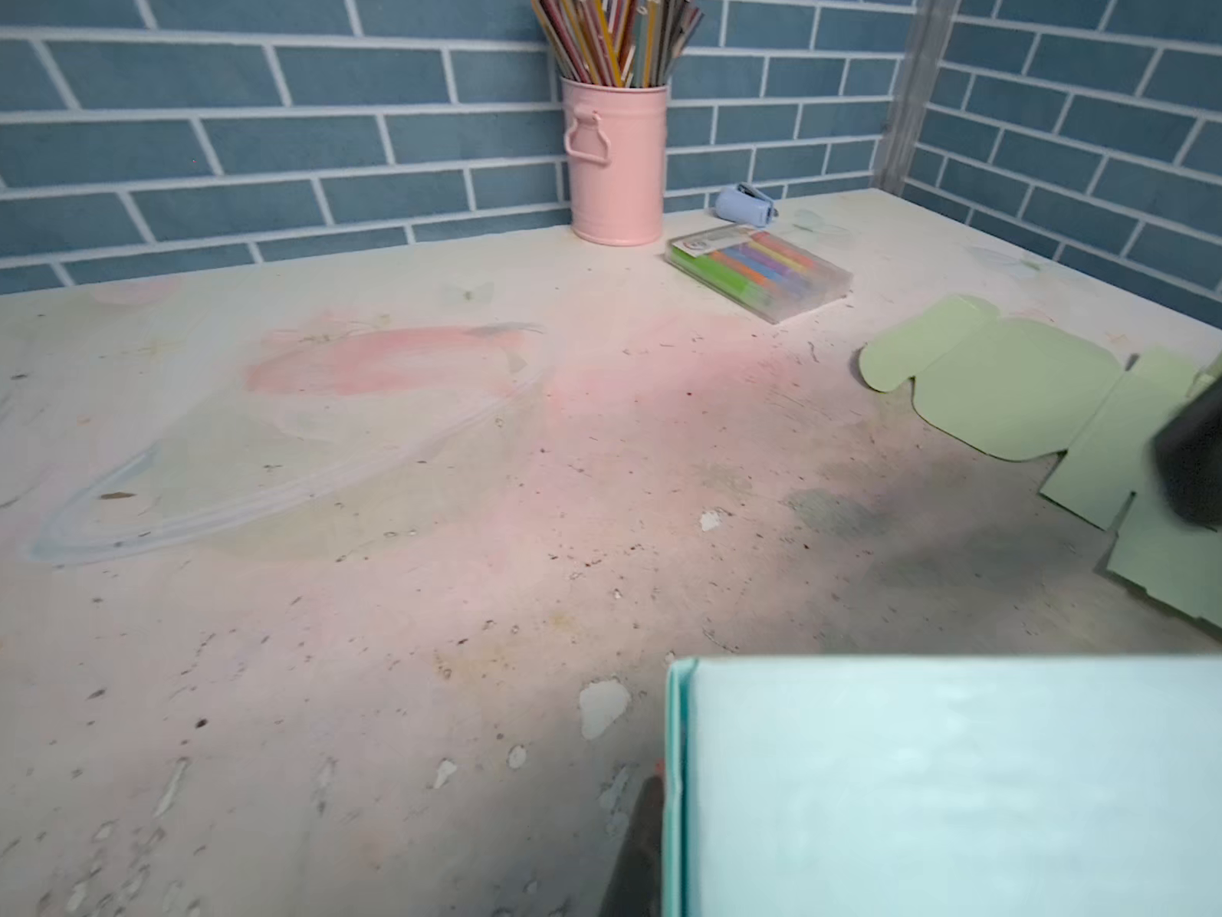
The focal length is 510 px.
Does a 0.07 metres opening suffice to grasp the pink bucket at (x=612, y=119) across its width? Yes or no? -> no
